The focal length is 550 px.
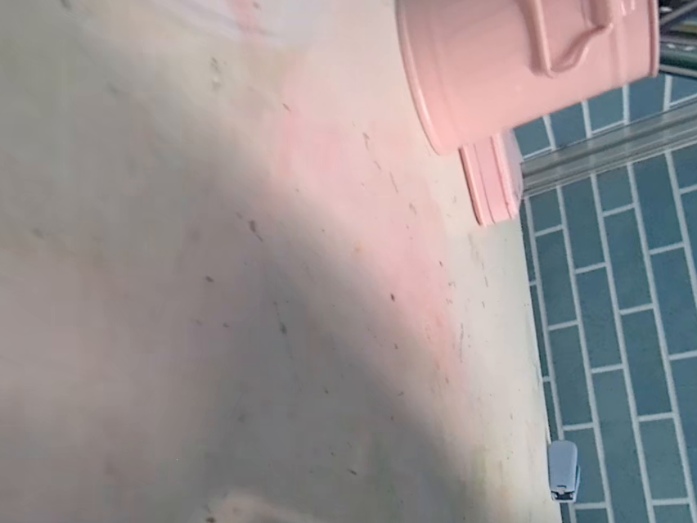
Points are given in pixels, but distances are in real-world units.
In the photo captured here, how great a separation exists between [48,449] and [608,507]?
0.741 m

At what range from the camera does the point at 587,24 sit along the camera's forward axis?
1.031 feet

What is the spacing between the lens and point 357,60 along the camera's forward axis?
26.6 centimetres

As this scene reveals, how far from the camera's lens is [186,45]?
144mm

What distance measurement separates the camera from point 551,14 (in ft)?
1.039

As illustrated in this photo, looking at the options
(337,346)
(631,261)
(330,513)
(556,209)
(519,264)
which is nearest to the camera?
(330,513)

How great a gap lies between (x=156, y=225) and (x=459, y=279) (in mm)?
274

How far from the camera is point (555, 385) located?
0.746 metres

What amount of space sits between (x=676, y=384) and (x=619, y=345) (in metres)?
0.075

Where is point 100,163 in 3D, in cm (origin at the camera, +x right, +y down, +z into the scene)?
(-4.7, -1.7, 10.6)

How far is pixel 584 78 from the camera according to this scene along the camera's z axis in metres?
0.332

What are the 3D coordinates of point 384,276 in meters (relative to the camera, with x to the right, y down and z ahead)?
(0.014, 0.008, 0.237)

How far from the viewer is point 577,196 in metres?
0.822

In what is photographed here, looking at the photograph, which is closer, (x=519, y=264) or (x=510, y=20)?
(x=510, y=20)

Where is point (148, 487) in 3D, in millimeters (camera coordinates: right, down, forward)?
(-37, 39, 93)

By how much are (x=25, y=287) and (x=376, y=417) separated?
0.453 ft

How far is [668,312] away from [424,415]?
593mm

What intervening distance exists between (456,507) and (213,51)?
21.5cm

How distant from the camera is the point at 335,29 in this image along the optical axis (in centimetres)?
24.9

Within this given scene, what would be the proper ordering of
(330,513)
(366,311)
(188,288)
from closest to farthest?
(188,288)
(330,513)
(366,311)

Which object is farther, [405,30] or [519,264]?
[519,264]

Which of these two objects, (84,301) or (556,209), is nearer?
(84,301)

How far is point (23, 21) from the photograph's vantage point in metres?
0.099
